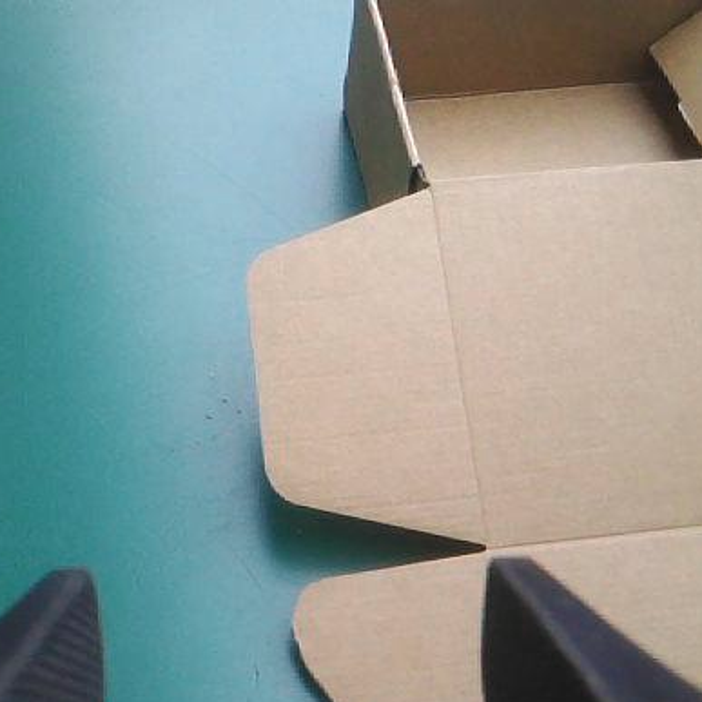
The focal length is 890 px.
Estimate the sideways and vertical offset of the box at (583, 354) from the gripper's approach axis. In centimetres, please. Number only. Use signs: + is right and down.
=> (13.2, 5.3)
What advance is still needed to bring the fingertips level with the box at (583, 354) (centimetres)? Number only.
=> 27.2
